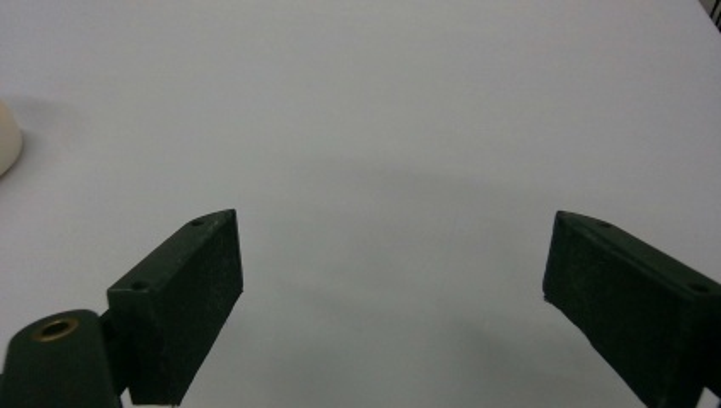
Input: Give me the range from the camera to the spot at 444,56.
Output: 0.216 m
Input: Depth reading at the spot at 276,50?
Output: 0.223 m
Input: I need to know which of the spot at 432,106 and the spot at 619,203 is farther from the camera.
Output: the spot at 432,106
